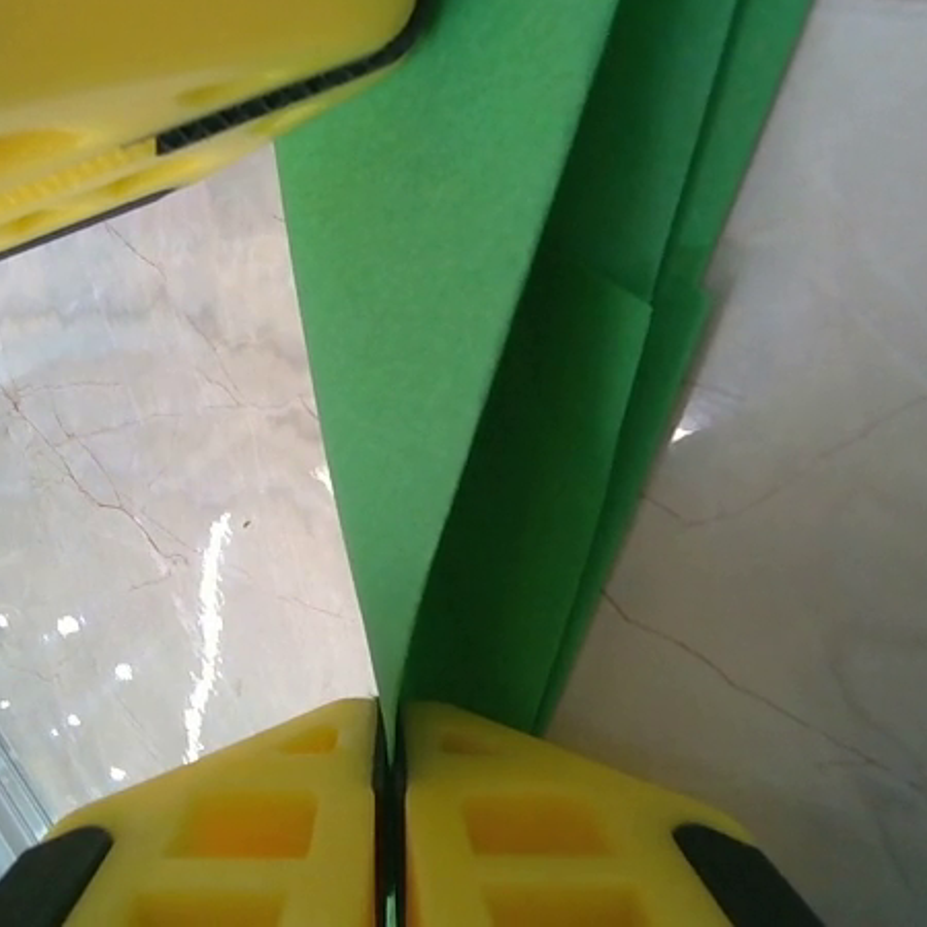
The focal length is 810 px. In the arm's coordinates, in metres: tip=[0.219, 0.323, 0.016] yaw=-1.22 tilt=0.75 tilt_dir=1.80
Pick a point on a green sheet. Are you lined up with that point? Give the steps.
Green sheet: at (503, 217)
Going straight down, the gripper lands at: (432, 708)
Gap right in the image ≈ 0.013 m
Gap up in the image ≈ 0.059 m
Image right, in the arm's axes = (cos(yaw), sin(yaw)) = (cos(-1.22), sin(-1.22)) = (0.344, -0.939)
Image up, in the arm's axes = (-sin(yaw), cos(yaw)) = (0.939, 0.344)
Move = gap right × image right + gap up × image up = 0.013 × (0.344, -0.939) + 0.059 × (0.939, 0.344) = (0.060, 0.008) m
New position = tip + move = (0.219, 0.323) + (0.060, 0.008) = (0.279, 0.331) m
Length of the move = √(0.060² + 0.008²) = 0.061 m
Lined up (within 0.02 m)? 0.061 ≥ 0.02, so no
